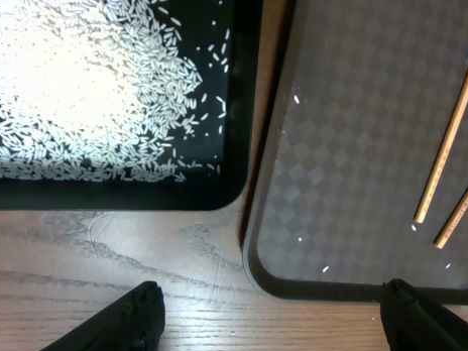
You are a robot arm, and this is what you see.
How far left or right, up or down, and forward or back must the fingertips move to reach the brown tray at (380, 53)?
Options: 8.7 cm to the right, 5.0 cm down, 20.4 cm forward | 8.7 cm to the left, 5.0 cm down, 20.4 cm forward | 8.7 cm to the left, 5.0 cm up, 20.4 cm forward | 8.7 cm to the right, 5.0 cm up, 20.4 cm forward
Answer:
8.7 cm to the right, 5.0 cm up, 20.4 cm forward
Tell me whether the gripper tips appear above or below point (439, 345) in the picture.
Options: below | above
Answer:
above
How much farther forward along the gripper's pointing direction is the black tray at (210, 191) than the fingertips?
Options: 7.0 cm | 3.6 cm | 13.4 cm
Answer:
13.4 cm
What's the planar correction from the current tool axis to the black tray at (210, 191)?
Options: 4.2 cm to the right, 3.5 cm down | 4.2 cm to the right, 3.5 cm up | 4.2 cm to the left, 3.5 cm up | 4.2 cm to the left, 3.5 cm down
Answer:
4.2 cm to the left, 3.5 cm down
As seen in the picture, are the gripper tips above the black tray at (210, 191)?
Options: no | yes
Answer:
no
